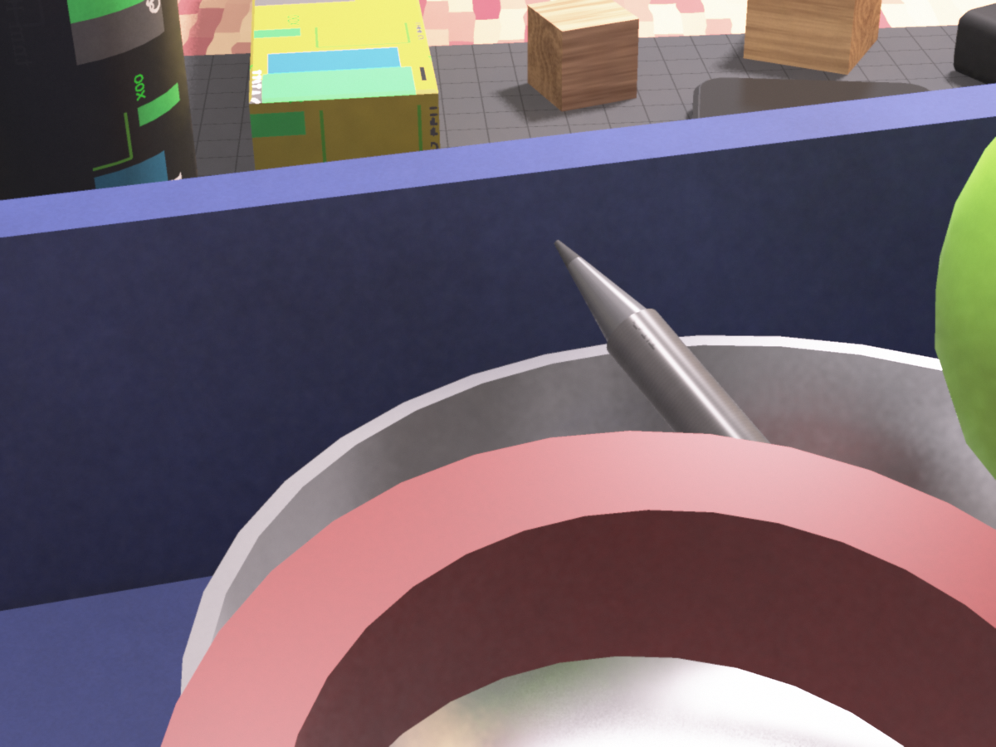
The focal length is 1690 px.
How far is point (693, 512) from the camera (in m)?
0.170
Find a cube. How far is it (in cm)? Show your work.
Position in the image: (582, 52)
Edge pixels: (527, 55), (637, 55)
Apparent span = 637 - 527 = 110 px
Physical span: about 3.4 cm
Depth = focal length * physical span / apparent span = 1690 * 3.4 / 110 = 52.2 cm
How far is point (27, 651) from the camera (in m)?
0.288
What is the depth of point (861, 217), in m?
0.300
